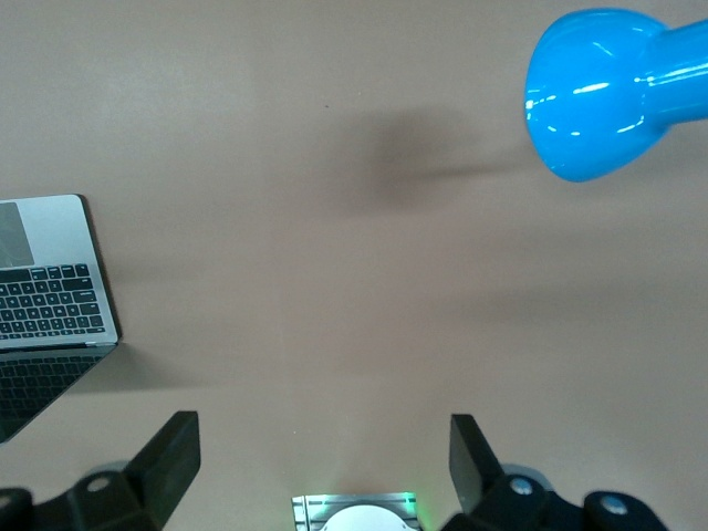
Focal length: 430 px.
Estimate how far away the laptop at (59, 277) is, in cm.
53.8
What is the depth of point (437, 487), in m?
0.67
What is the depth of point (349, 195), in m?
0.54
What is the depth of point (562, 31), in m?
0.28
